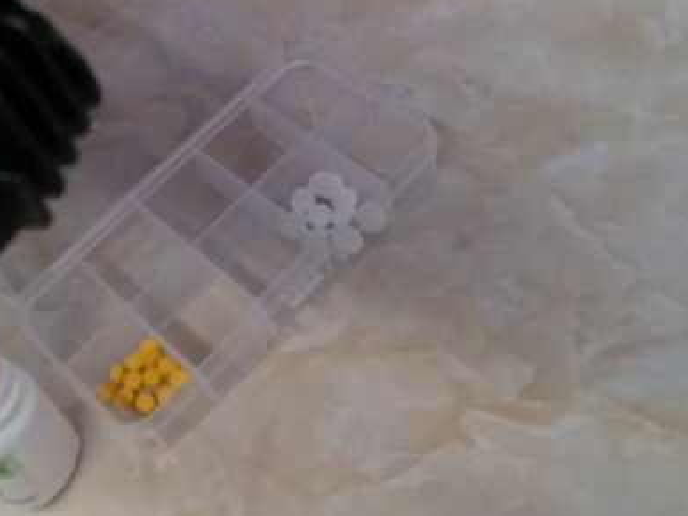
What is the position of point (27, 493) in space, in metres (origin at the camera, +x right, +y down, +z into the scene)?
(-0.085, 0.064, 0.232)

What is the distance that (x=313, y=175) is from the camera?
11.35 inches

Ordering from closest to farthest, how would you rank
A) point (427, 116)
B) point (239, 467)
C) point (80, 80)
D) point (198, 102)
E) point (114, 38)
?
point (80, 80) < point (239, 467) < point (427, 116) < point (198, 102) < point (114, 38)

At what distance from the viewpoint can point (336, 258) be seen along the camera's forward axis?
0.270 m

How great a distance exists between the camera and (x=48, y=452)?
0.762 ft

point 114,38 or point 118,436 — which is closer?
point 118,436

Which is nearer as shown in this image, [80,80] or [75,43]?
[80,80]

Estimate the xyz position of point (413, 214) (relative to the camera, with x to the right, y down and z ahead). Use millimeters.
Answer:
(21, -13, 275)

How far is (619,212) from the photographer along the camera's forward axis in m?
0.262

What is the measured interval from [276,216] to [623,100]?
0.116 meters

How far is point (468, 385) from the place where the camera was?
9.57 inches

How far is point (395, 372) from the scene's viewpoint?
0.249m

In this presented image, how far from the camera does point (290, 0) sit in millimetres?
334

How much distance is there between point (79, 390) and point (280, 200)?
0.086 meters

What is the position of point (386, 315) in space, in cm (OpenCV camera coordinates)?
(1.2, 1.6, 25.8)

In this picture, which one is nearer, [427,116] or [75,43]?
[427,116]

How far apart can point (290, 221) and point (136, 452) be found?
8.5 centimetres

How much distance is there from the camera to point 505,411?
9.34 inches

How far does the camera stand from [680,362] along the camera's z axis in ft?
0.772

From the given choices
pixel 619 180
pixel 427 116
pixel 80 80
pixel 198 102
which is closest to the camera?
pixel 80 80

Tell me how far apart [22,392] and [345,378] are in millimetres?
87
